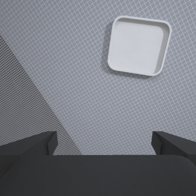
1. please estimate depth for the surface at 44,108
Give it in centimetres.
It's about 146cm away.
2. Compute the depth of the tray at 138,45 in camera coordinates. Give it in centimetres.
That's 31cm.
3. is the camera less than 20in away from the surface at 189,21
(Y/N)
Y
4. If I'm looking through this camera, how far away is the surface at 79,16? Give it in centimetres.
Roughly 32cm.
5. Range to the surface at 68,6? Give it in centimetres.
That's 32cm.
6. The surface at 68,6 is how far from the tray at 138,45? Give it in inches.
Straight line: 7in.
